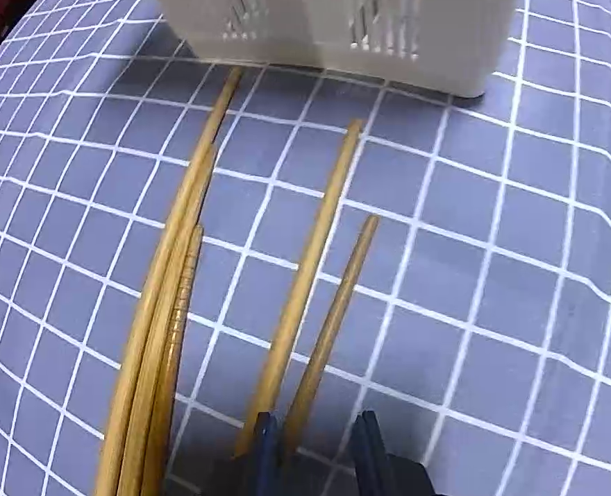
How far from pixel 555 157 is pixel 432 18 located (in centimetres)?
6.9

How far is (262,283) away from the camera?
143 millimetres

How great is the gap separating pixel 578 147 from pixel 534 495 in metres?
0.129

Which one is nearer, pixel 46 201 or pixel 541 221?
pixel 541 221

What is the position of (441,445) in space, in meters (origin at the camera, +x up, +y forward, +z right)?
(-0.059, 0.116, 0.042)

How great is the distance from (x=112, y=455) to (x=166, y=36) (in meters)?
0.200

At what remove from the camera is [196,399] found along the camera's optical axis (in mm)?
134

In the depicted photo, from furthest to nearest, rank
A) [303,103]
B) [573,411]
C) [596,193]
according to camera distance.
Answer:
[303,103] > [596,193] > [573,411]

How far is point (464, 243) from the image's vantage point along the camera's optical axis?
0.446 ft

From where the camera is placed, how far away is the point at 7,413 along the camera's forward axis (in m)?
0.145

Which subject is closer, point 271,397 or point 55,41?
point 271,397

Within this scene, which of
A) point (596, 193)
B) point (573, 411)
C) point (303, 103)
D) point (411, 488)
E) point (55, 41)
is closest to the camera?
point (411, 488)

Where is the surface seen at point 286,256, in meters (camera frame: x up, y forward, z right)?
(-0.003, 0.145, -0.006)

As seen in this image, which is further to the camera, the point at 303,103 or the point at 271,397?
the point at 303,103

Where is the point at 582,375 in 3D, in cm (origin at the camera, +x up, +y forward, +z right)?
(-3.8, 11.5, 9.1)

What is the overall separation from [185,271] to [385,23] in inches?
4.40

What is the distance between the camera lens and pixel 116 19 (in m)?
0.219

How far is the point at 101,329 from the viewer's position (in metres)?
0.149

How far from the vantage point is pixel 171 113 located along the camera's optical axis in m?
0.178

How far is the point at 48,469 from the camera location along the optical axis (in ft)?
0.438

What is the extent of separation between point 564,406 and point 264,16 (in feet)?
0.565

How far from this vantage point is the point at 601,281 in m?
0.124

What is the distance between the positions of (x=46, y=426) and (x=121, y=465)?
44 mm
